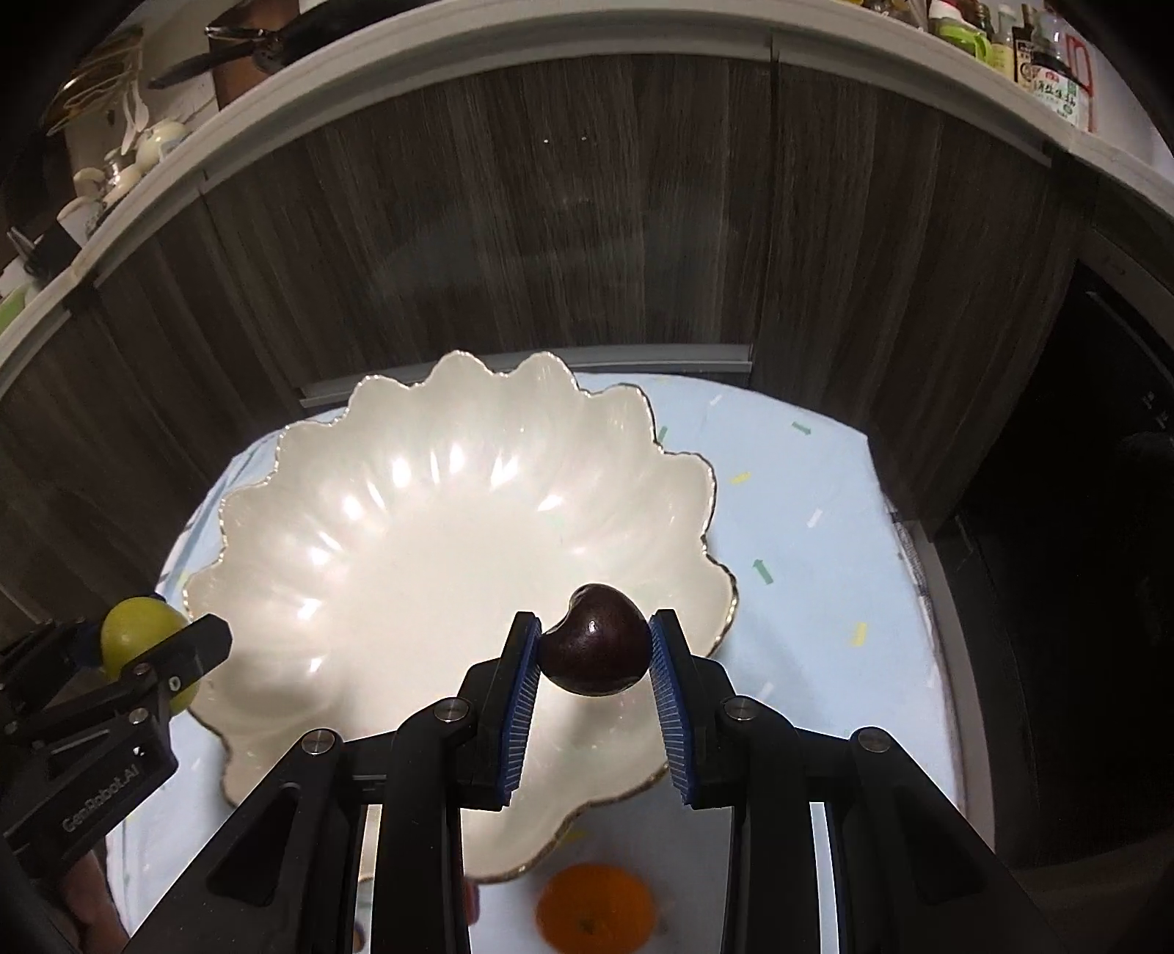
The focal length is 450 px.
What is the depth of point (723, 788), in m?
0.061
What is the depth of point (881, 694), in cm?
17.5
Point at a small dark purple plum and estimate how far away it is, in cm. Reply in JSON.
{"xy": [596, 650], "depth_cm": 10.4}
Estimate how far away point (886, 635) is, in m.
0.192
